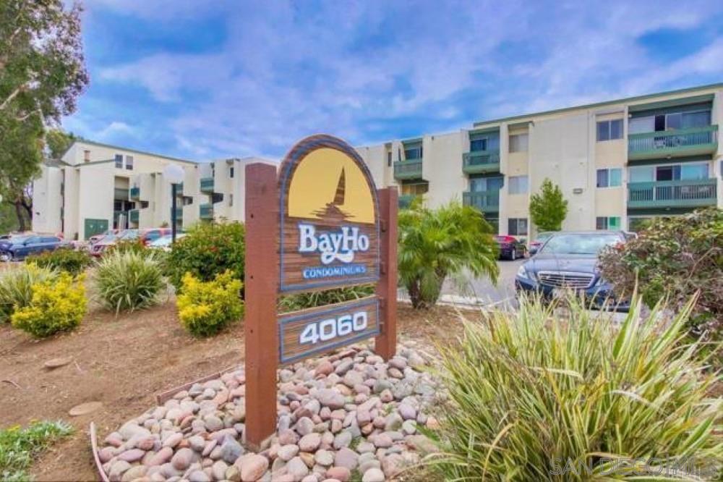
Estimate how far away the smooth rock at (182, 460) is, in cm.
237.3
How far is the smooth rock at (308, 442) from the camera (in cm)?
245.3
